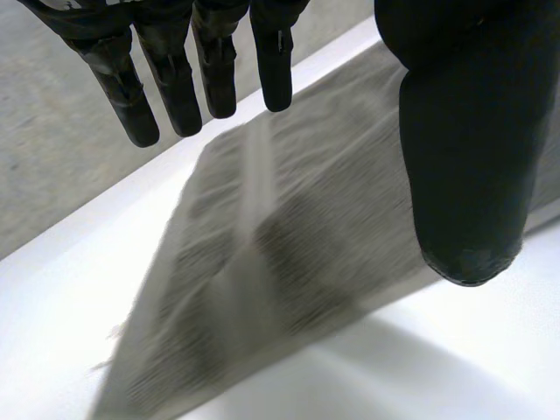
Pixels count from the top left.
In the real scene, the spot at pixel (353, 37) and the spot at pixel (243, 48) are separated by 25.8 centimeters, point to point.
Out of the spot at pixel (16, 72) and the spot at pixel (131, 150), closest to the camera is the spot at pixel (16, 72).
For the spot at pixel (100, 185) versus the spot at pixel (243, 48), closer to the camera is the spot at pixel (100, 185).
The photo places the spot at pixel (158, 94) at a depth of 59.9 centimeters.
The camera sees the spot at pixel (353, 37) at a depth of 76.4 centimeters.
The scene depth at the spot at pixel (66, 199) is 55.0 centimeters.
